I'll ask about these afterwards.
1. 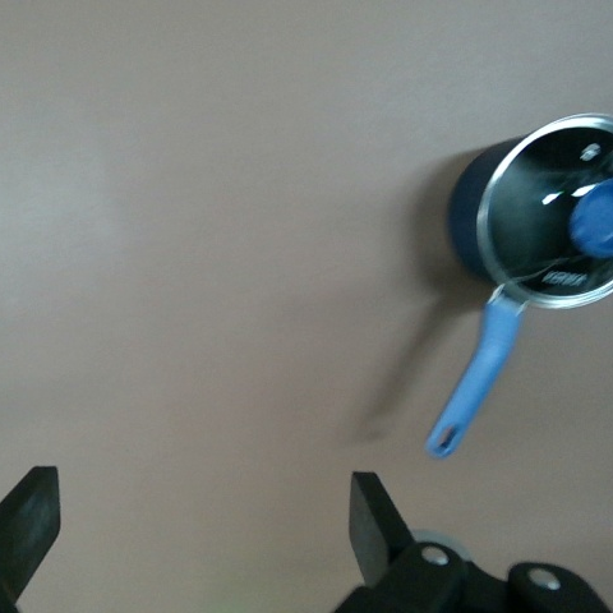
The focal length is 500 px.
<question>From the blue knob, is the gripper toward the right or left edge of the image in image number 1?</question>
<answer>left</answer>
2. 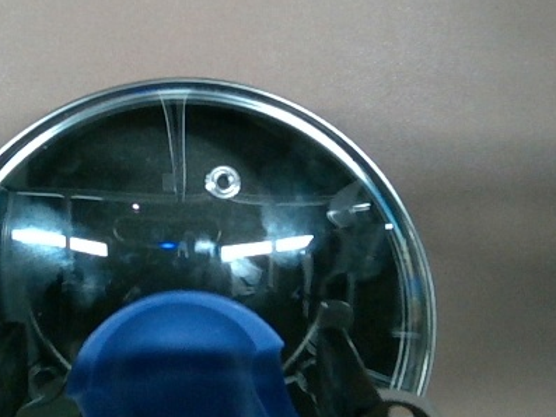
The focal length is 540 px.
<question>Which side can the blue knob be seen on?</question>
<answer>left</answer>
